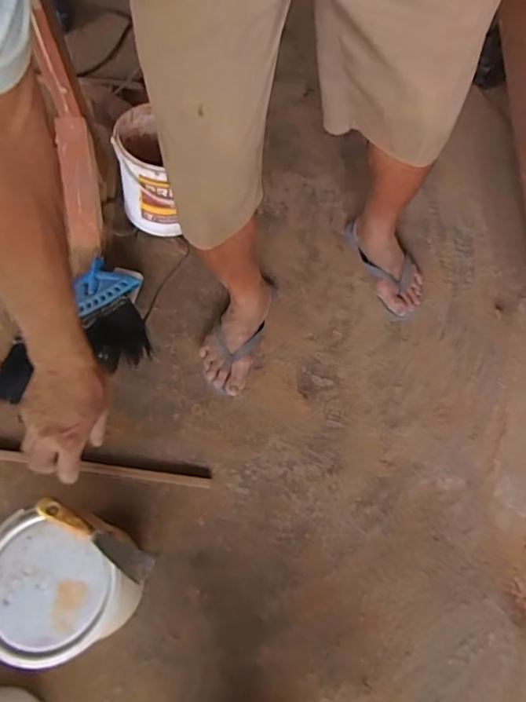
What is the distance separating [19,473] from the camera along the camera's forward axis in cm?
82.9

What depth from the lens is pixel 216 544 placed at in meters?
0.835

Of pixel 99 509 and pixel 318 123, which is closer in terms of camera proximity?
pixel 99 509

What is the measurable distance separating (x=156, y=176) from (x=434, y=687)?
0.975 m

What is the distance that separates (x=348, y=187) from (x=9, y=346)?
83.2cm

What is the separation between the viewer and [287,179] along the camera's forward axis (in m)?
1.139

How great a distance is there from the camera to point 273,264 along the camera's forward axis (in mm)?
1054

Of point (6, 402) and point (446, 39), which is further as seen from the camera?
point (6, 402)

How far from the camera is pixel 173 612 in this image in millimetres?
785

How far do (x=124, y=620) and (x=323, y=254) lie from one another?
0.790m

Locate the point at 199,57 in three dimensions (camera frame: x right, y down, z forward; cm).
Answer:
(-5.9, -27.2, 45.4)

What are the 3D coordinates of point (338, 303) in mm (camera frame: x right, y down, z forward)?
(159, -100, 1029)

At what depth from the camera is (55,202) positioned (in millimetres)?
369

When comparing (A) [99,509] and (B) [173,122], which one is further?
(A) [99,509]

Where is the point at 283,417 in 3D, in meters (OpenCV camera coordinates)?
(0.038, 0.125, 0.920)

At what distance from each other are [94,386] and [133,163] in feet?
1.828

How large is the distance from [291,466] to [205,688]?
36.4 cm

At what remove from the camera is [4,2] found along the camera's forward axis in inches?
9.24

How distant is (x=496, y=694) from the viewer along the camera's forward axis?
75.6 cm

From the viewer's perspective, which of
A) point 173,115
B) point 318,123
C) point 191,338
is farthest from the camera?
point 318,123

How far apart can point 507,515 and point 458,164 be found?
791 mm

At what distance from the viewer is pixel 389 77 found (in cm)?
60.3

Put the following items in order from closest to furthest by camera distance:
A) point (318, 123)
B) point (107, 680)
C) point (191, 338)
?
point (107, 680)
point (191, 338)
point (318, 123)
